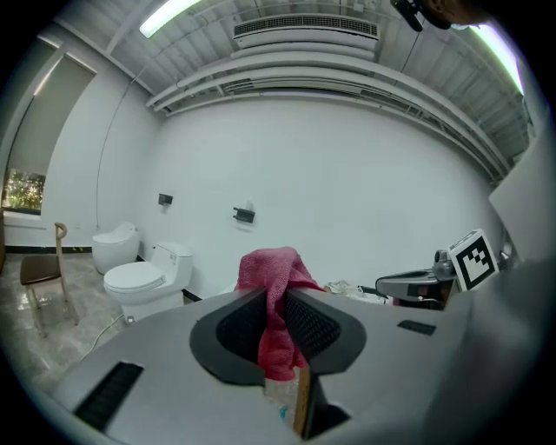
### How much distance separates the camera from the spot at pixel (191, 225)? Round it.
It's about 49 inches away.

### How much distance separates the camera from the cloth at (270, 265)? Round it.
It's about 5 inches away.

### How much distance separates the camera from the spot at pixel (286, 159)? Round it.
It's about 43 inches away.

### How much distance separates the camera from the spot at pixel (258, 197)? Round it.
It's about 44 inches away.

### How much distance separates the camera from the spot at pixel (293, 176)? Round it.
It's about 43 inches away.

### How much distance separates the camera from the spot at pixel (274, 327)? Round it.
It's about 4 inches away.

